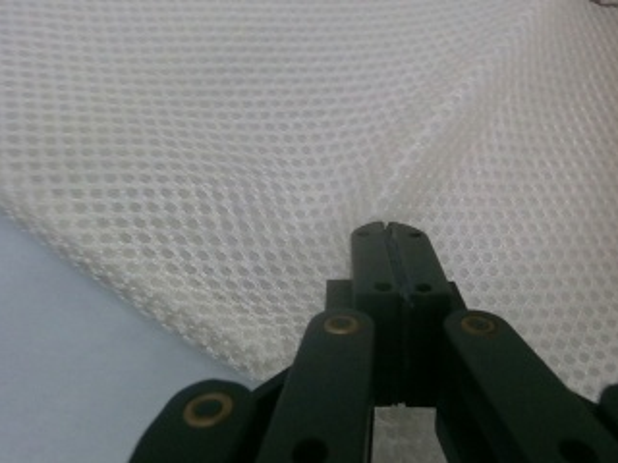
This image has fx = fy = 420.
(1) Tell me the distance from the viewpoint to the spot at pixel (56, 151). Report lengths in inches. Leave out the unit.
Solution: 4.2
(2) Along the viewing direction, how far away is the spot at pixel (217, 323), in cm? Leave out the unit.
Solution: 9.6
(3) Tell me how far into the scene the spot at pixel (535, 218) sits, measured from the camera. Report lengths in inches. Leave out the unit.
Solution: 4.6
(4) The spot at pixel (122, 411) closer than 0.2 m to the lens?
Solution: Yes.
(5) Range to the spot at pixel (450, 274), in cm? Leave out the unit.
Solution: 10.8
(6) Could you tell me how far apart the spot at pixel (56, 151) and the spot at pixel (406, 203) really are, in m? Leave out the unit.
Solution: 0.090
